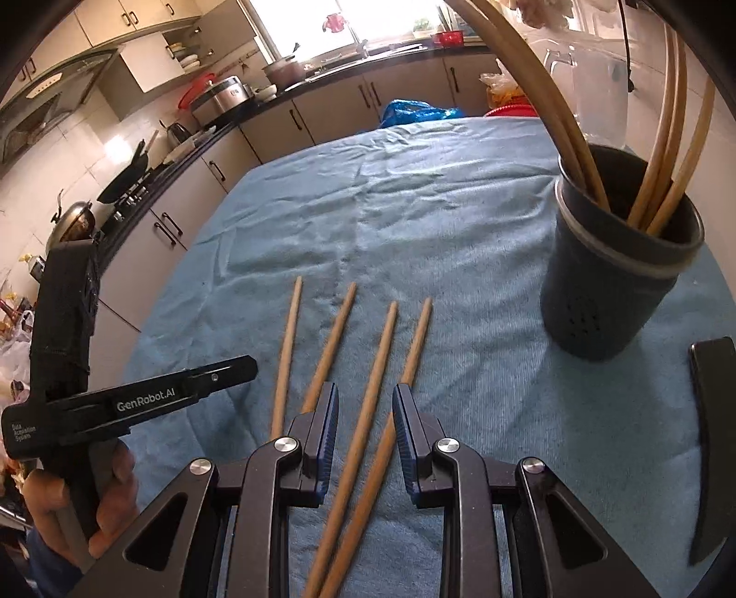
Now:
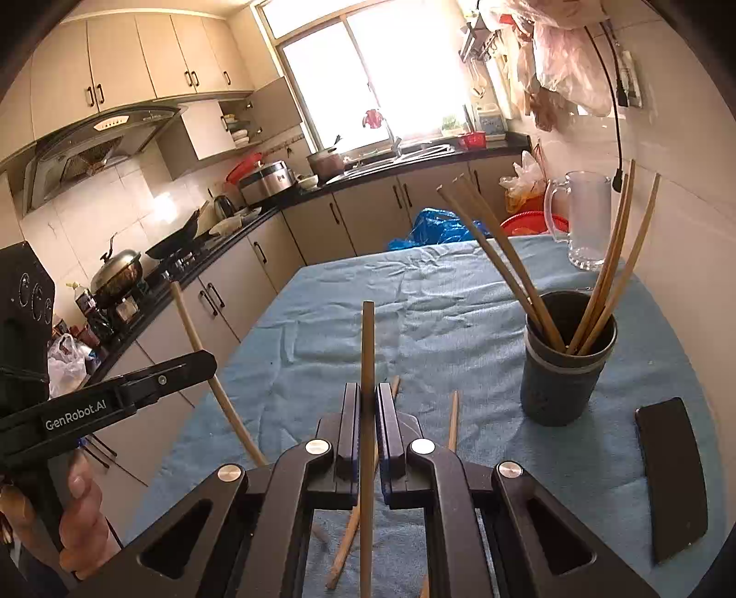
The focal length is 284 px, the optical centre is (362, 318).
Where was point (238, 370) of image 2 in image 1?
[170, 300]
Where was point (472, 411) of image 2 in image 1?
[467, 329]
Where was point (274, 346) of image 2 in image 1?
[208, 262]
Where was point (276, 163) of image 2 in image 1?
[229, 79]
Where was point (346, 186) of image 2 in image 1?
[307, 90]
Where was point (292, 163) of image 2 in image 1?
[248, 79]
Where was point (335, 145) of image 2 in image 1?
[293, 53]
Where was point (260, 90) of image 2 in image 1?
[208, 14]
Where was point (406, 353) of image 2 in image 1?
[365, 246]
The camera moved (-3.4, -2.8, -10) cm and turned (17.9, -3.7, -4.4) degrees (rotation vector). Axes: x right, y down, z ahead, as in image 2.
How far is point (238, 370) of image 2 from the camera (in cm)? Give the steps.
Same point in image 1: (170, 300)
Lens distortion: too large to triangulate
Depth by eye ≈ 43.0 cm
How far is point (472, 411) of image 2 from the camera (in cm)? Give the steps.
Same point in image 1: (467, 329)
Lens distortion: too large to triangulate
Depth by eye ≈ 25.5 cm
